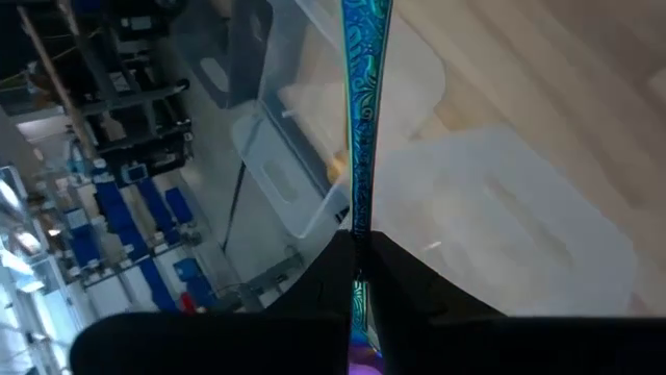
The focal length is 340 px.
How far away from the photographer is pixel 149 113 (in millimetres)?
3393

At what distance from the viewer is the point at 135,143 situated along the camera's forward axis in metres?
3.481

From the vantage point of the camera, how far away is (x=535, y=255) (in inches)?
8.86

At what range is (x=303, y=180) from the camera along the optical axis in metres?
0.362

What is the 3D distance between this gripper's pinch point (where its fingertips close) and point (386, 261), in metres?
0.028

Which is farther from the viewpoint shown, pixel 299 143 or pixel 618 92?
pixel 299 143

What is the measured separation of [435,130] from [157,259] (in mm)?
4476

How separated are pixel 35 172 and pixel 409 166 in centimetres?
521.5

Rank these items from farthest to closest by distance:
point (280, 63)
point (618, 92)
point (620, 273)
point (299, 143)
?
point (299, 143) → point (280, 63) → point (620, 273) → point (618, 92)

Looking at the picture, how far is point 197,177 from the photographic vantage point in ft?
14.413

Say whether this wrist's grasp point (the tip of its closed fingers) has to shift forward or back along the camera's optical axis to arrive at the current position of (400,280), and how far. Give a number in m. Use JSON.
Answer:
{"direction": "back", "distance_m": 0.038}

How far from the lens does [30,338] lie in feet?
12.792

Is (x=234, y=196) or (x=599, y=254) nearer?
(x=599, y=254)

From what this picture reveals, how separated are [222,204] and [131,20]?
2.088 meters

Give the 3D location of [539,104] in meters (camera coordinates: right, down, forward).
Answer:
(0.116, -0.049, 0.189)

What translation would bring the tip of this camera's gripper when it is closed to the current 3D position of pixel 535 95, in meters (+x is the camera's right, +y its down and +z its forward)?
(0.103, -0.073, 0.080)

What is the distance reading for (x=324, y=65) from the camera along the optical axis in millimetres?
322

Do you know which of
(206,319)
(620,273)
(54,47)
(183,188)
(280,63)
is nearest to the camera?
(206,319)

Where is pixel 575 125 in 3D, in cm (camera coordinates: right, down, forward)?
(12.9, -3.5, 17.9)

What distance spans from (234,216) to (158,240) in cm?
139.4

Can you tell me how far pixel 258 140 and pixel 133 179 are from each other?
4.055 meters

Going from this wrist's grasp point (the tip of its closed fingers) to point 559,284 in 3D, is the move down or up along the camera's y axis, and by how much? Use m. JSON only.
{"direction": "down", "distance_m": 0.043}

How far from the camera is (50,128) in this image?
12.907 feet

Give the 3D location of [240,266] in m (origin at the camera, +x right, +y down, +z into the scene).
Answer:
(-1.190, 0.949, 4.244)

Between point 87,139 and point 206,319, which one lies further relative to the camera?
point 87,139

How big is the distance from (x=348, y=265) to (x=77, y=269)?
213.36 inches

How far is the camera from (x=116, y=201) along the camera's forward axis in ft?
14.201
